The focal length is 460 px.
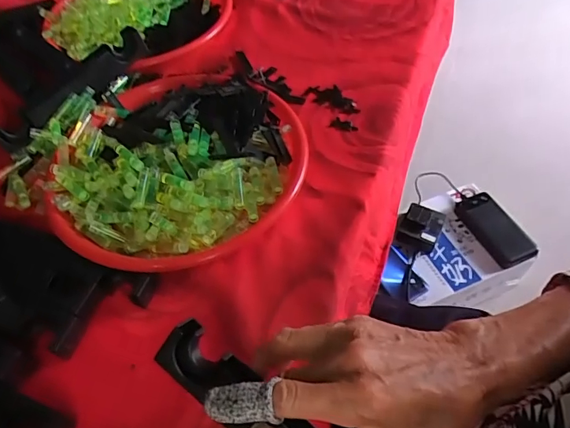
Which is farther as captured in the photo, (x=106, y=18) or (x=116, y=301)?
(x=106, y=18)

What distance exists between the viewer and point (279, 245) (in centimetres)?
41.1

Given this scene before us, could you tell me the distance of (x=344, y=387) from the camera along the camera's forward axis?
0.797ft

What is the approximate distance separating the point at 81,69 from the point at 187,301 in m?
0.332

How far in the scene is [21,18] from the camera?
61.4 cm

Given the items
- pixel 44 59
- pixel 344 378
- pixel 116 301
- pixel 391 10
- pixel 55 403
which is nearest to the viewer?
pixel 344 378

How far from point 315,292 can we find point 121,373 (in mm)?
168

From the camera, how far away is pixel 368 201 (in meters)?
0.447

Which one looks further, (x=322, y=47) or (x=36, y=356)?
(x=322, y=47)

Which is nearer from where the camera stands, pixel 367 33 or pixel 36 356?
pixel 36 356

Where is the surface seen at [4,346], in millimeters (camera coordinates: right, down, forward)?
(-213, 101, 352)

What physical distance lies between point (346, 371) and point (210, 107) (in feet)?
1.016

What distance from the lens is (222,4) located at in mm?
641

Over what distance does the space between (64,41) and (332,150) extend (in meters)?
0.399

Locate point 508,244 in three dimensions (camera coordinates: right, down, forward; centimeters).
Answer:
(40.7, 5.5, 84.3)

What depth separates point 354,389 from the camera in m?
0.241

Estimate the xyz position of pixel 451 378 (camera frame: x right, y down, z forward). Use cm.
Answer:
(9.2, 9.1, 25.8)

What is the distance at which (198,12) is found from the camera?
667 millimetres

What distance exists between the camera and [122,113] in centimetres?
52.0

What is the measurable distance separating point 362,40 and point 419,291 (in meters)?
0.442

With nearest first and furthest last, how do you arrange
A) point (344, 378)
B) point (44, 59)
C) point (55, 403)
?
point (344, 378)
point (55, 403)
point (44, 59)

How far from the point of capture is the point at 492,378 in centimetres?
26.6

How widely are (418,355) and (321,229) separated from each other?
182 mm
